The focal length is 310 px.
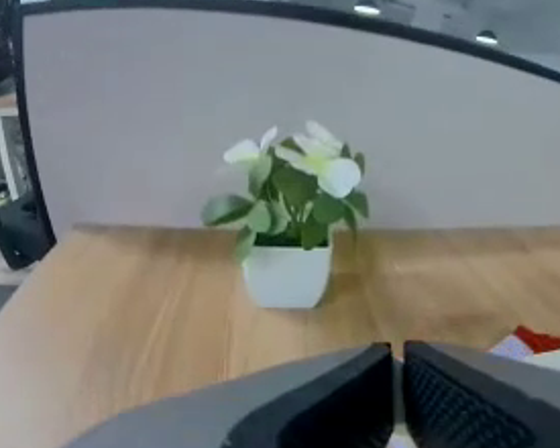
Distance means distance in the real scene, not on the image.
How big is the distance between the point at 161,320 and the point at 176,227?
0.469ft

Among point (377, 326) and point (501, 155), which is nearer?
point (377, 326)

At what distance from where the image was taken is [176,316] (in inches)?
9.98

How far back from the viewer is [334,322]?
0.244 metres

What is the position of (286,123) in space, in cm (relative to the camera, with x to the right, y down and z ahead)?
(0.3, -10.2, 31.0)

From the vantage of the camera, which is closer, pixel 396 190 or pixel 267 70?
pixel 267 70

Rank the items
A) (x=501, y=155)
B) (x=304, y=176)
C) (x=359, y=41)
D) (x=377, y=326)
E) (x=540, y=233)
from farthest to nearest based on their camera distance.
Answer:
1. (x=540, y=233)
2. (x=501, y=155)
3. (x=359, y=41)
4. (x=377, y=326)
5. (x=304, y=176)

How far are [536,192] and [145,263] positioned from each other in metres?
0.515

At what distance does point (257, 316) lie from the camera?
0.254 metres

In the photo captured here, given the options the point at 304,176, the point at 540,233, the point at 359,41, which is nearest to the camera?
the point at 304,176

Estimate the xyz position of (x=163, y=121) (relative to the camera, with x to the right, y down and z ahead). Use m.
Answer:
(-0.121, -0.100, 0.311)

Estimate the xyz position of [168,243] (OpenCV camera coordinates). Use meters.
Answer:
(-0.120, 0.021, 0.344)

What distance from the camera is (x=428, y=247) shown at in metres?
0.339

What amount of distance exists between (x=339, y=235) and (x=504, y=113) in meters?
0.260

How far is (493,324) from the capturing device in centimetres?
22.2

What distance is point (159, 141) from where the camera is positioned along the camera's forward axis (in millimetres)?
321

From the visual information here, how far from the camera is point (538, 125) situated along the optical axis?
29.5cm

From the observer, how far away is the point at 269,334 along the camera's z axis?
23.7cm

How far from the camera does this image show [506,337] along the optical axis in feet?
0.678

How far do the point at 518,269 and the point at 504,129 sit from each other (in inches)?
7.19

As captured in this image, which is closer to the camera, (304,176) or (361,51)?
(304,176)

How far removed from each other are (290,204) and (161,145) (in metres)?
0.195

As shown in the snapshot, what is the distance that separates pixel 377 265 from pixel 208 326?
17.2 cm
